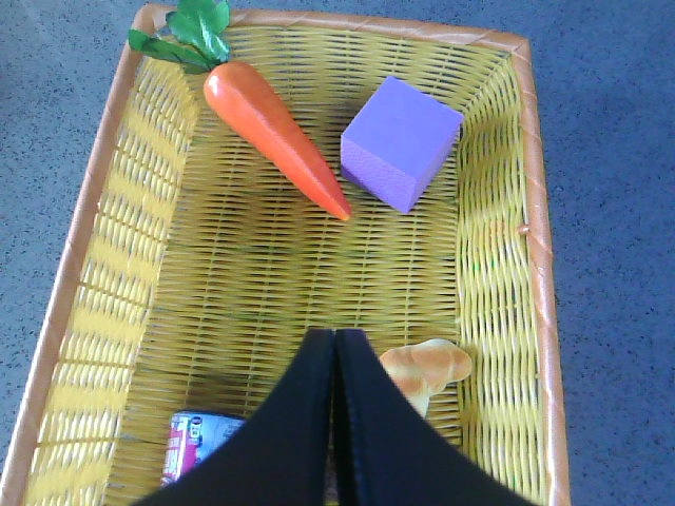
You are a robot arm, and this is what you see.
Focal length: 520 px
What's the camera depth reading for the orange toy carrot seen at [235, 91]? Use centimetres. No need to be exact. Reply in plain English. Relative to the camera, the orange toy carrot seen at [235, 91] sits at a depth of 36 cm.
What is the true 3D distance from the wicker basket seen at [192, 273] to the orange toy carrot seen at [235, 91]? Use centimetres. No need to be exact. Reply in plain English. Going straight from the wicker basket seen at [192, 273] to the orange toy carrot seen at [235, 91] covers 13 cm.
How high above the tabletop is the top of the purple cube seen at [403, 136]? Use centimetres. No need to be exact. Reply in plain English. The top of the purple cube seen at [403, 136] is 8 cm above the tabletop.
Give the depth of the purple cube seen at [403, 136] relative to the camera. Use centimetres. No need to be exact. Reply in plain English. The purple cube seen at [403, 136] appears at a camera distance of 34 cm.
